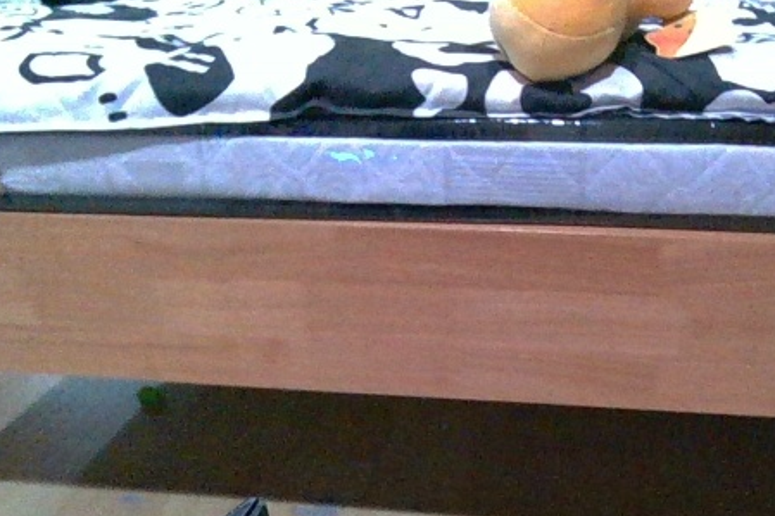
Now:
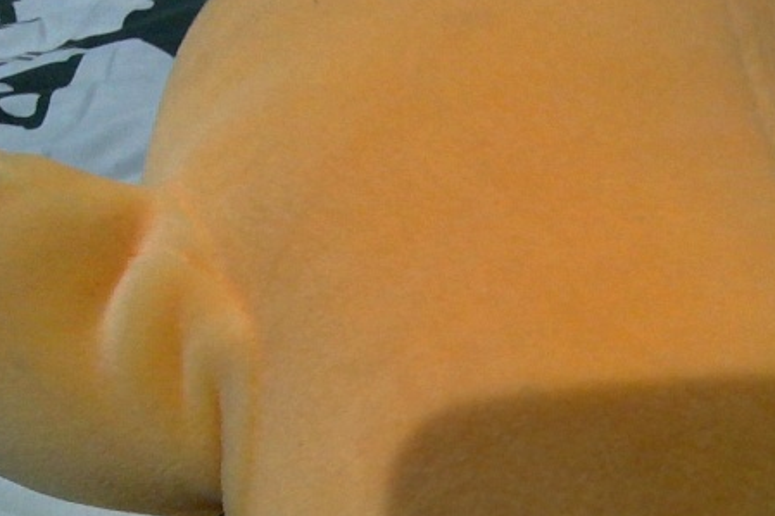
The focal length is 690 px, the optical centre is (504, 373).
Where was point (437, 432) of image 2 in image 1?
out of view
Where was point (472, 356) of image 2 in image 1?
out of view
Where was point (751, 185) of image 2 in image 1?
out of view
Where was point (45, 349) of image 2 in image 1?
out of view
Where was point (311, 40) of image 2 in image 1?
out of view
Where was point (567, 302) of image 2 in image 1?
out of view
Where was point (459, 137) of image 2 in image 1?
out of view
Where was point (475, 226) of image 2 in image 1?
out of view
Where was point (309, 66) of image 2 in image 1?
out of view
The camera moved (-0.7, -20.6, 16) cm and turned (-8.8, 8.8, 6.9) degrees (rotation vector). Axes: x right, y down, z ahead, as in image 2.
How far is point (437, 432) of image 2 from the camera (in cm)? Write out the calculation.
In image 1: out of view, so can't triangulate
Depth by eye ≈ 6.3 cm
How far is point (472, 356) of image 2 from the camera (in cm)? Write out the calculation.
In image 1: out of view, so can't triangulate
Depth by eye ≈ 6.3 cm
